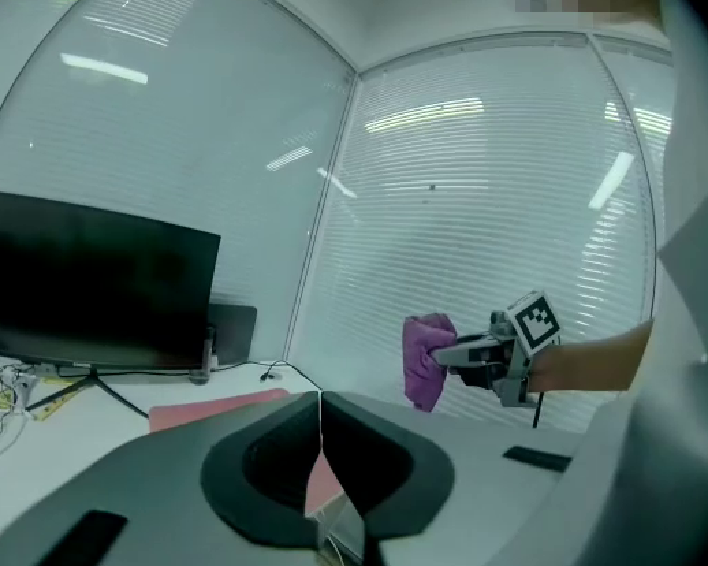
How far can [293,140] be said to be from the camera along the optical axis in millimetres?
746

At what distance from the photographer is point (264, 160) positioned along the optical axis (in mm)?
672

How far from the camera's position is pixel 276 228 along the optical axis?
2.565 ft

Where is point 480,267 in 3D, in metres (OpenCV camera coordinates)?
(0.355, -0.045, 0.547)

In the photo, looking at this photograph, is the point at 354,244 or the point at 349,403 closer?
the point at 349,403

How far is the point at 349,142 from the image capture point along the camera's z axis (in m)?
0.921

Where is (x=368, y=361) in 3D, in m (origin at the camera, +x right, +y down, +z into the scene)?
(0.056, 0.280, 0.711)

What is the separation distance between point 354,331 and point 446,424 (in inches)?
27.99

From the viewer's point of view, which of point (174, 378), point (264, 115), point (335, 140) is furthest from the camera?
point (335, 140)

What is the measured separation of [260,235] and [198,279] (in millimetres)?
360

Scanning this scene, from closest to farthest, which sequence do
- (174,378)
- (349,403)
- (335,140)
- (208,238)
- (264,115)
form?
(349,403)
(208,238)
(174,378)
(264,115)
(335,140)

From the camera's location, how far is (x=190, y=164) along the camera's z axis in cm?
47.2

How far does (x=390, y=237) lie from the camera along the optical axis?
2.397ft

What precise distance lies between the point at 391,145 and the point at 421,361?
0.833 metres

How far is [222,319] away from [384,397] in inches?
24.37

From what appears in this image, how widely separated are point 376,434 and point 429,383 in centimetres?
26.7

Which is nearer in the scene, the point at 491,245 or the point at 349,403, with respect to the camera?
the point at 349,403

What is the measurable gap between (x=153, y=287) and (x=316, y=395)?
1.612 feet

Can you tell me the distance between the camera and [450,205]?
61.5 centimetres

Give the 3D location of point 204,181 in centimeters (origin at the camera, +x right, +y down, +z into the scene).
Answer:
(-46.9, -33.9, 52.1)

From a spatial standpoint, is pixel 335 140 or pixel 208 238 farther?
pixel 335 140

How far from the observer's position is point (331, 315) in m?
0.843

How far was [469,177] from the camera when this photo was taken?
586 millimetres
